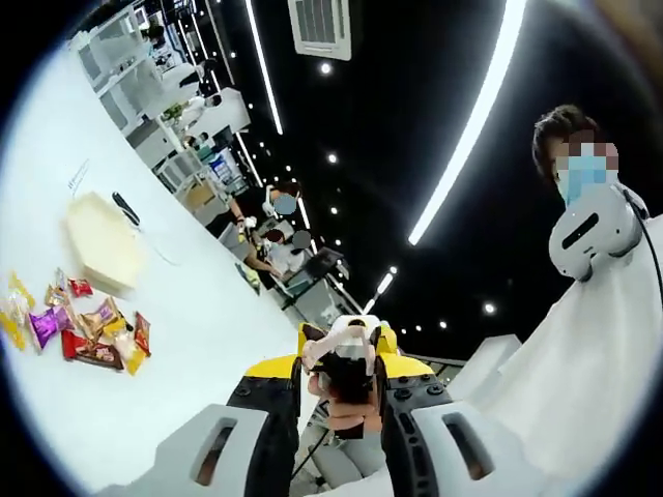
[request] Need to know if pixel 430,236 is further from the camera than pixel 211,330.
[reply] yes
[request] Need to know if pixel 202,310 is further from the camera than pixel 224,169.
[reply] no
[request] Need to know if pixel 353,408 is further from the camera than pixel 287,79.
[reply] no
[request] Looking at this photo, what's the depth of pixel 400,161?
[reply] ~2.72 meters
